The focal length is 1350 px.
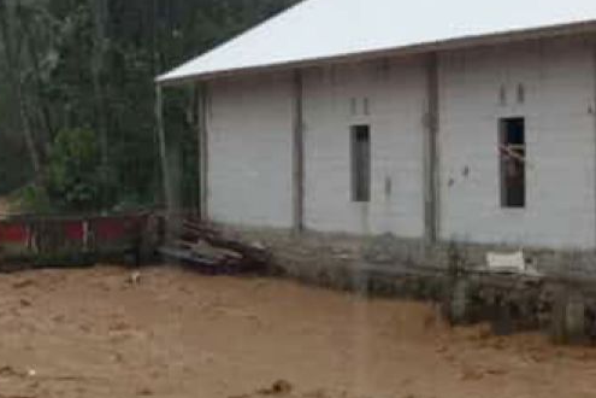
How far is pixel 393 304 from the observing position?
1949 cm

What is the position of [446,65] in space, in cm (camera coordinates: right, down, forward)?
(205, -185, 1915)

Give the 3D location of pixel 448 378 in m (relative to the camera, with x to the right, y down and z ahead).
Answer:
(1.61, 1.93, 14.69)

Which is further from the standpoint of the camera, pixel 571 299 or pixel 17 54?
pixel 17 54

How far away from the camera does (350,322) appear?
18620 millimetres

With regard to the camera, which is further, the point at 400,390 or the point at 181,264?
the point at 181,264

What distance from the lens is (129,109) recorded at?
3178cm

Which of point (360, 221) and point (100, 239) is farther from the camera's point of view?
point (100, 239)

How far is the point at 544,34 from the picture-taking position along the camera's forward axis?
1639 centimetres

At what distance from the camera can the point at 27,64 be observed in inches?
1581

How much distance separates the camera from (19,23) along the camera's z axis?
3730 centimetres

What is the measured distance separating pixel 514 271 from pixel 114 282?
790cm

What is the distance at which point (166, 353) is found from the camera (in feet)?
52.2

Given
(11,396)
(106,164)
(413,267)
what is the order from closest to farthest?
(11,396) → (413,267) → (106,164)

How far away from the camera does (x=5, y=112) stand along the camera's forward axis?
4042 centimetres

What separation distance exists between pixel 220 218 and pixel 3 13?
1161cm

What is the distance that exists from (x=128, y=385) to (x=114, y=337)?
11.7ft

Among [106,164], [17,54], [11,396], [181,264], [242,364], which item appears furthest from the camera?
[17,54]

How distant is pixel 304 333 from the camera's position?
17.8 meters

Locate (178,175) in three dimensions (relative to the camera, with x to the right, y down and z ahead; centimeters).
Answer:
(-261, -52, 2946)

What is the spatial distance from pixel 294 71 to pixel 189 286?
3.95 meters

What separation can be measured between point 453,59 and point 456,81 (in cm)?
32

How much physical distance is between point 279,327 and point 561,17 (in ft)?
18.0
